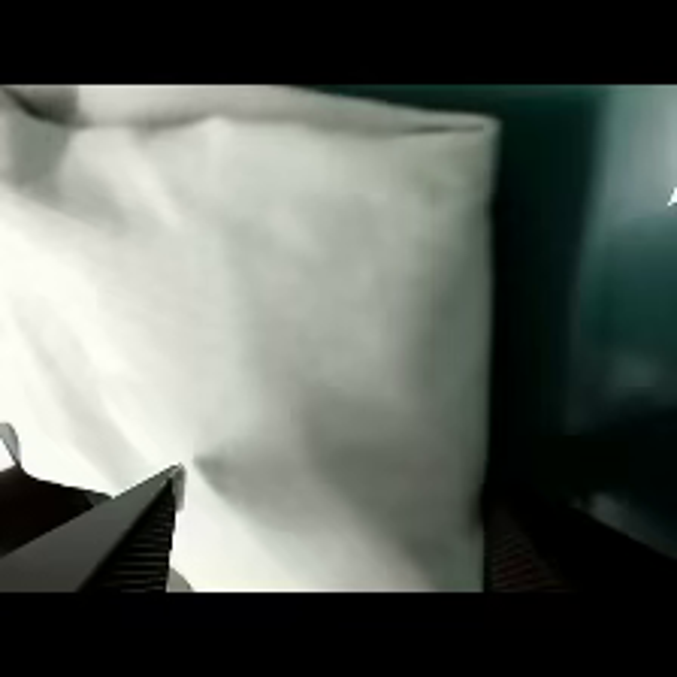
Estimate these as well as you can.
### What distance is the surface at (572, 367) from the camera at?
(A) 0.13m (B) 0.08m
A

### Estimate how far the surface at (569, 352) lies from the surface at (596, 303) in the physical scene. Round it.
0.01m.

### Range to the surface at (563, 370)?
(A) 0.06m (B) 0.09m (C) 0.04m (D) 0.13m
D

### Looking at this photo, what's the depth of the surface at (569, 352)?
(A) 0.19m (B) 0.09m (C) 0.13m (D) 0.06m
C

